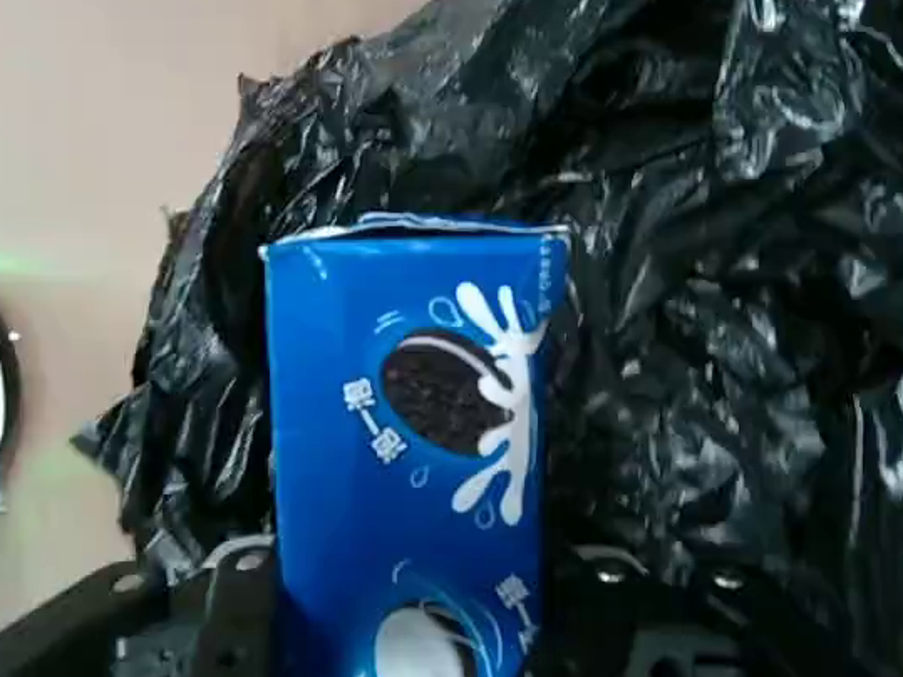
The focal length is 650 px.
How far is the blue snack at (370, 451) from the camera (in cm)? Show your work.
True span ≈ 3.8 cm
Opposite edges: (275, 451), (541, 451)
Span in pixels = 541 − 275 = 266 px
Depth = focal length × true span / span in pixels = 650 × 3.8 / 266 = 9.3 cm
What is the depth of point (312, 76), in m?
0.26
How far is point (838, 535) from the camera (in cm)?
17.2
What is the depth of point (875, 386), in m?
0.17
